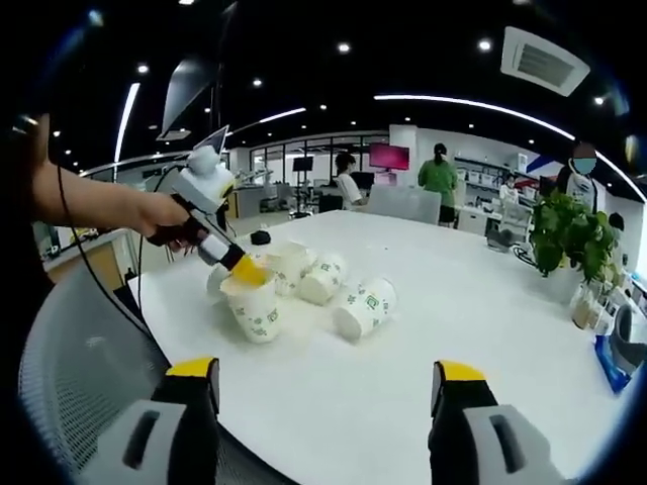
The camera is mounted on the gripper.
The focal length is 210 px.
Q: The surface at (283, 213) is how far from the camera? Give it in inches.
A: 196 inches
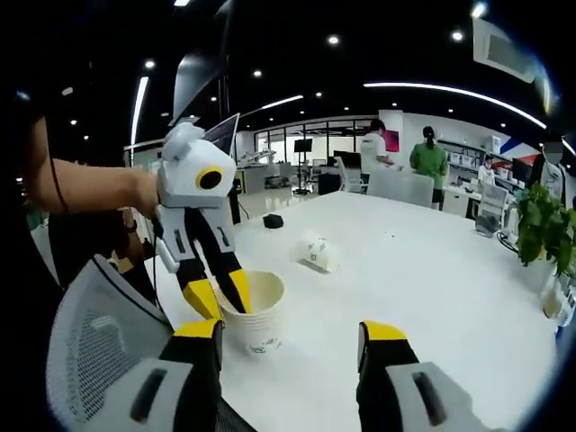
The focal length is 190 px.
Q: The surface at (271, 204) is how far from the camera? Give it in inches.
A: 152 inches
